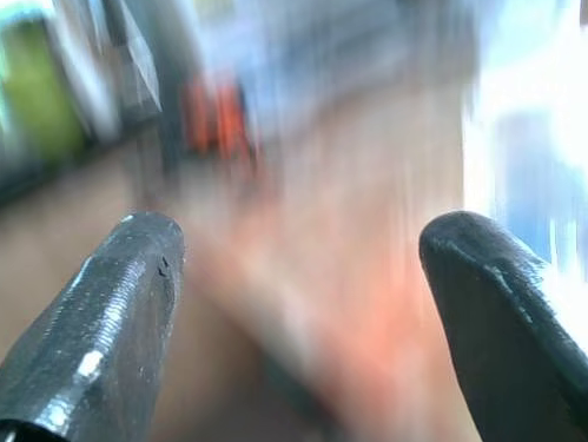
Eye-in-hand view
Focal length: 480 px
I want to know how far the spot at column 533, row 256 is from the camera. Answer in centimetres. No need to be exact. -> Around 8 cm.
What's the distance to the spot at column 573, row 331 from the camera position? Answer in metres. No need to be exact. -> Its depth is about 0.06 m.
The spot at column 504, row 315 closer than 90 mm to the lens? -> yes
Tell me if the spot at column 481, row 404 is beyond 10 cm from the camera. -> no
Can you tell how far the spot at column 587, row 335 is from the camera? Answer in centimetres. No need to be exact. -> 6 cm.
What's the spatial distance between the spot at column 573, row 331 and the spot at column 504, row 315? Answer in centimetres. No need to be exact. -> Best guess: 1 cm.
